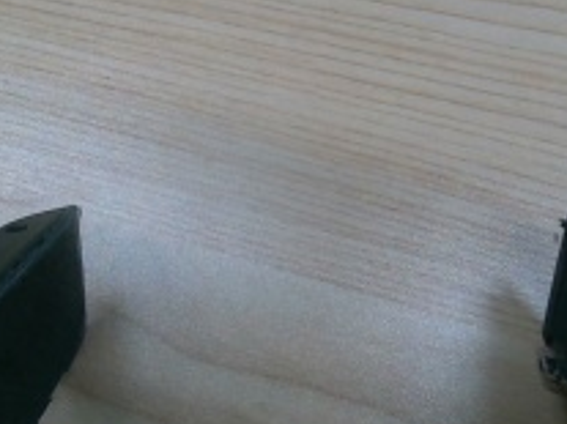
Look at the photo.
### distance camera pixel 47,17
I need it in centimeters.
about 13.5 cm

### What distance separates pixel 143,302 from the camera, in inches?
about 4.1 in

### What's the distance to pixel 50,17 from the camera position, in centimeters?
about 13.5 cm

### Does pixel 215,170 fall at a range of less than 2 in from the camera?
no

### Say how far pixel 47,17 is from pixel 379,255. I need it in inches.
about 3.7 in

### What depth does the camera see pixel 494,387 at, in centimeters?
about 10.0 cm

